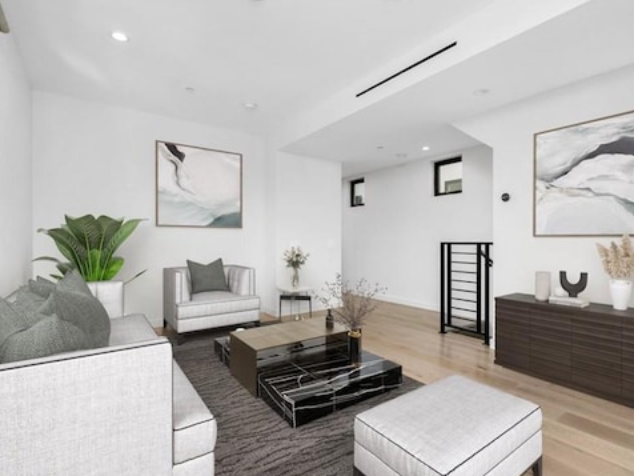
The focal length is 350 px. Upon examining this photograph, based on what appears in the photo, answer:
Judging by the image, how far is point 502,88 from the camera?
9.90ft

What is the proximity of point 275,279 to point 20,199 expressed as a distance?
3.11 m

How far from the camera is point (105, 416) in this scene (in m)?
1.23

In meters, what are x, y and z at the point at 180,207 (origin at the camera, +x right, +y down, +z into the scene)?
(-1.87, -0.43, 4.91)

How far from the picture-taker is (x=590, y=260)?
2946 millimetres

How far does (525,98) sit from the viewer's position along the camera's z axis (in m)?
3.28

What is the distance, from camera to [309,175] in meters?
5.66

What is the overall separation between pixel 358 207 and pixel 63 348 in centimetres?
628

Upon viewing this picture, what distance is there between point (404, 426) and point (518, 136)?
125 inches

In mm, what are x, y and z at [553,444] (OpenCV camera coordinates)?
(1393, 1212, 1985)

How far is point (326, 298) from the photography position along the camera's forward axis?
18.8 feet

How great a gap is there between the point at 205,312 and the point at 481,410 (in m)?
3.17

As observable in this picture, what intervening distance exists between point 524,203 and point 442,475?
9.79 feet

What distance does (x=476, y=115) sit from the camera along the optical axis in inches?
146

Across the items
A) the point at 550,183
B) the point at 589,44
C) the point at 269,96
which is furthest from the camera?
the point at 269,96

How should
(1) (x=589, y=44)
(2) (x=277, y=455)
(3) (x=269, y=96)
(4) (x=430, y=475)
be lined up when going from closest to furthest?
(4) (x=430, y=475) < (2) (x=277, y=455) < (1) (x=589, y=44) < (3) (x=269, y=96)

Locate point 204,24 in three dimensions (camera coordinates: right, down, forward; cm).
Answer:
(-87, -166, 274)

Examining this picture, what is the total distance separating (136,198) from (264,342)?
9.72ft

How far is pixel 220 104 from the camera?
171 inches

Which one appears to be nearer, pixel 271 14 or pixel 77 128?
pixel 271 14

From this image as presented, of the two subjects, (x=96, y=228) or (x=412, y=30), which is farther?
(x=96, y=228)

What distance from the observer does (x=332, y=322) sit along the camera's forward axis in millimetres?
3223
